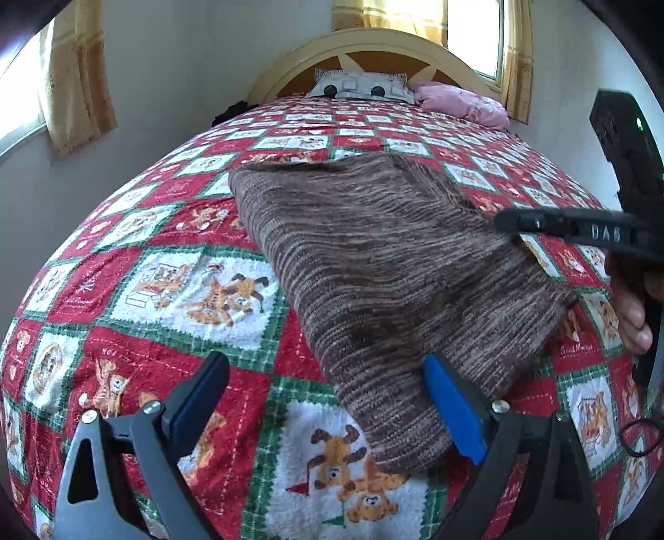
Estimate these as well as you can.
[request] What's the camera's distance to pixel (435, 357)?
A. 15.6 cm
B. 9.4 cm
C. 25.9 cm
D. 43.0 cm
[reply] B
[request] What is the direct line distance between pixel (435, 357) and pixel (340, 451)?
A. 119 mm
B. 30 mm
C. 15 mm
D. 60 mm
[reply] D
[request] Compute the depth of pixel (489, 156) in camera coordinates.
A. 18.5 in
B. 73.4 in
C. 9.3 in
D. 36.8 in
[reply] A
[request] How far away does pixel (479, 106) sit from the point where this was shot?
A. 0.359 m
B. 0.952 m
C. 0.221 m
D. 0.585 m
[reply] B
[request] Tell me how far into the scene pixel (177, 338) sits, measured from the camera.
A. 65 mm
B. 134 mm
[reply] B
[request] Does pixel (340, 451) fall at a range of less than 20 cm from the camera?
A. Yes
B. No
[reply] A
